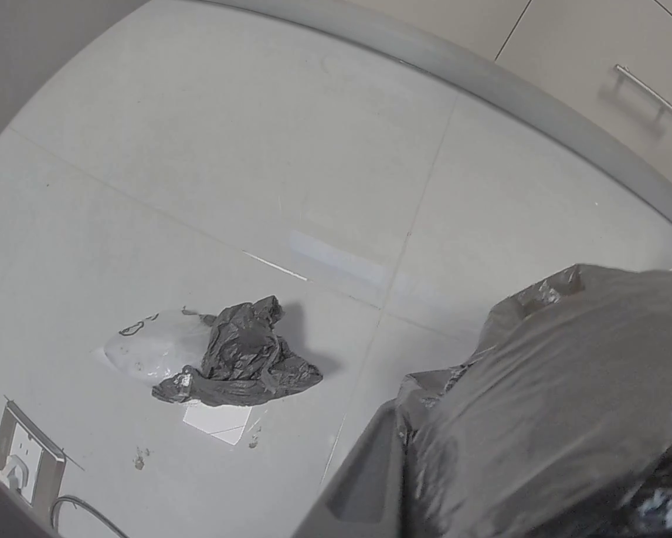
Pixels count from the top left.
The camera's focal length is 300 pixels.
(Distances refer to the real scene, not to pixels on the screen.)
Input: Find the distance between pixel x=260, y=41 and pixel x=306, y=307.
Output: 50.5 cm
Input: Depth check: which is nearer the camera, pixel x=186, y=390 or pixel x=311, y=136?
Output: Pixel x=186, y=390
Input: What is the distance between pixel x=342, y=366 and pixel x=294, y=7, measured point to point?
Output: 63.9 cm
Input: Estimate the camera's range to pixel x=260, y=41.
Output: 49.1 cm
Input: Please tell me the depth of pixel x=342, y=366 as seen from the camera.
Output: 32.8 cm
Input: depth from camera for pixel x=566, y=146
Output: 48.0 cm
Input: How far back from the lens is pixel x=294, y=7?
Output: 47.8 cm
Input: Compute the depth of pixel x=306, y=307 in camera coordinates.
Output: 34.7 cm
